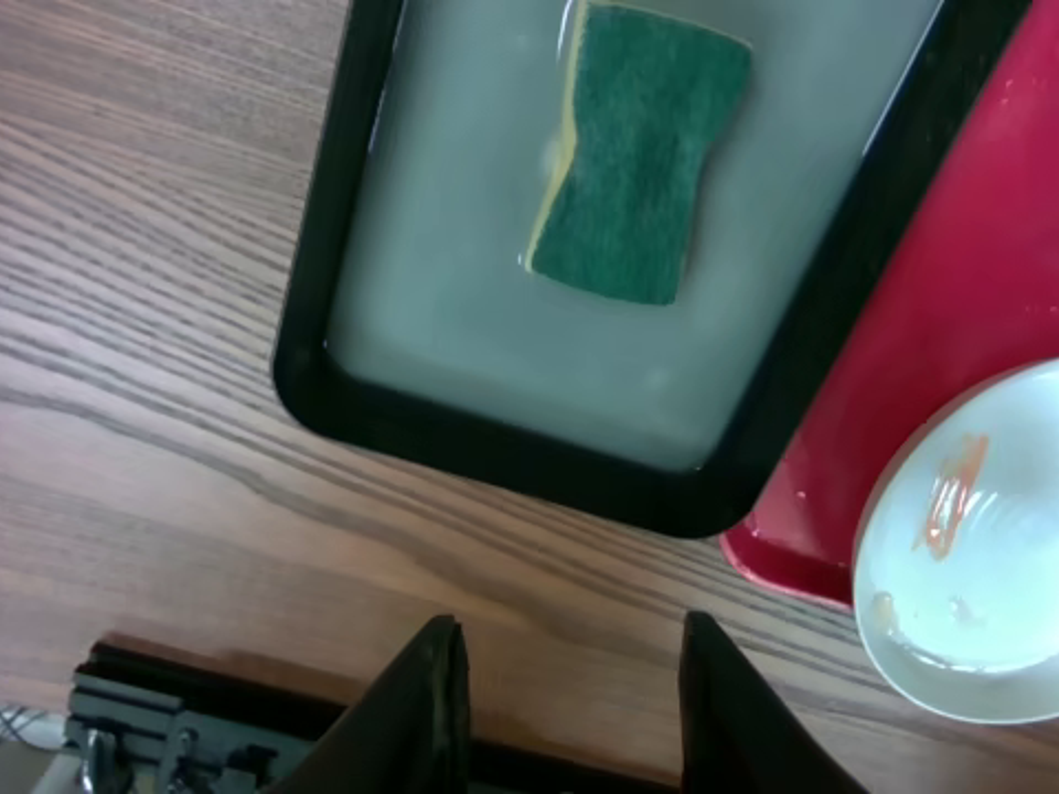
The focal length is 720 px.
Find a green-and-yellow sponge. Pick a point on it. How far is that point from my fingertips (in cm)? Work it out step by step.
Where the fingertips would meet: pixel (568, 652), depth ≈ 9.5 cm
Green-and-yellow sponge: pixel (658, 73), depth ≈ 22.0 cm
Ahead = object depth − fingertip depth = 22.0 − 9.5 = 12.5 cm
Right of the fingertips ≈ 2.7 cm
Down from the fingertips ≈ -13.4 cm
Straight-line distance = √(ahead² + right² + down²) = √(12.5² + 2.7² + (-13.4)²) = 18.5 cm
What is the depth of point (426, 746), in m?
0.07
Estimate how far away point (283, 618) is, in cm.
34.3
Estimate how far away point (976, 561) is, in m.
0.34
